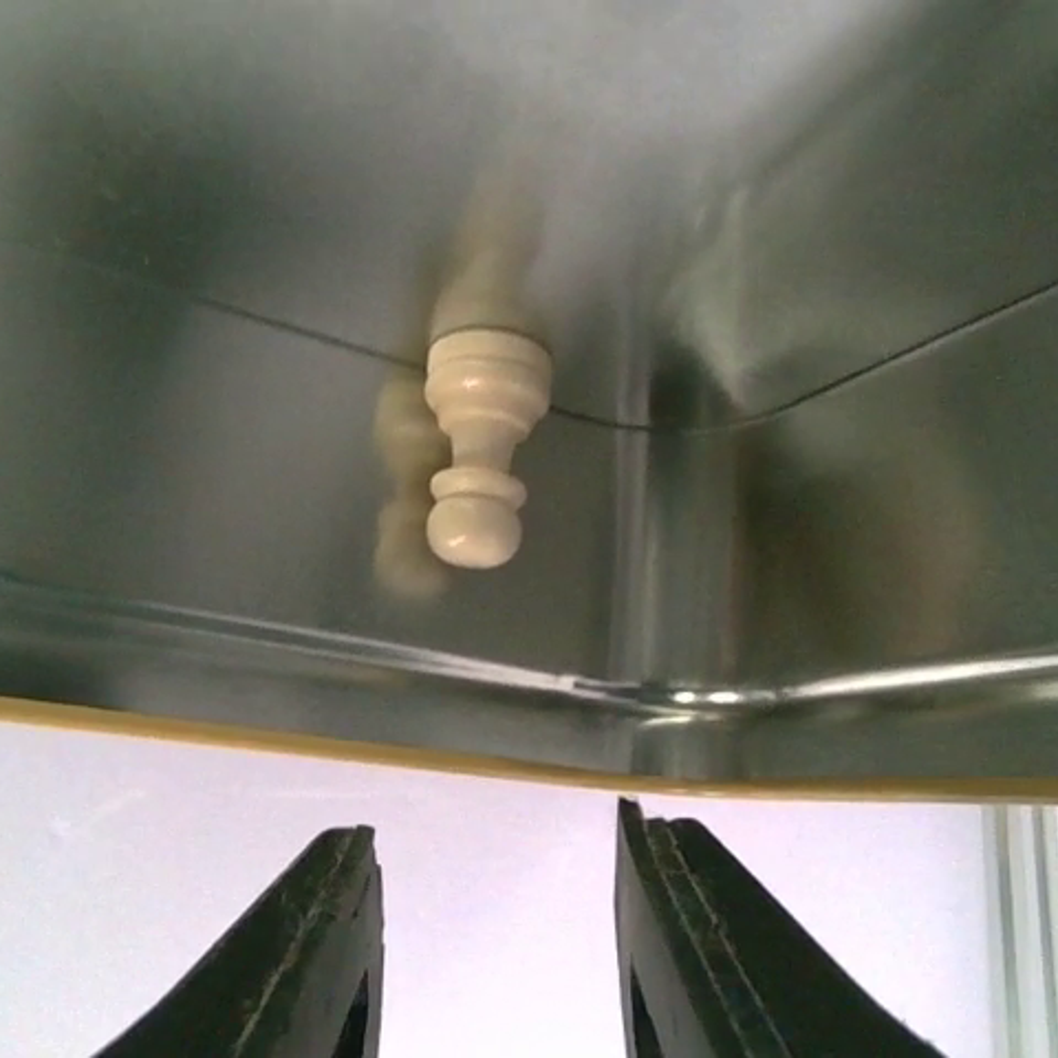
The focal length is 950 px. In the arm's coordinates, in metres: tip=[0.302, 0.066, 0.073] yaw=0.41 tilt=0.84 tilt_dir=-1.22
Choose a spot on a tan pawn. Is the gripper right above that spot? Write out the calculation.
Tan pawn: pixel (490, 364)
Where the gripper would land: (549, 303)
Gap right in the picture ≈ -0.007 m
Gap up in the picture ≈ -0.007 m
Picture right, in the arm's axes = (cos(yaw), sin(yaw)) = (cos(0.41), sin(0.41)) = (0.917, 0.399)
Picture up, in the arm's axes = (-sin(yaw), cos(yaw)) = (-0.399, 0.917)
Move = gap right × picture right + gap up × picture up = -0.007 × (0.917, 0.399) + (-0.007) × (-0.399, 0.917) = (-0.004, -0.009) m
Target = tip + move = (0.302, 0.066) + (-0.004, -0.009) = (0.298, 0.057) m
Distance to move = √((-0.004)² + (-0.009)²) = 0.010 m
Lined up (within 0.02 m)? 0.010 < 0.02, so yes
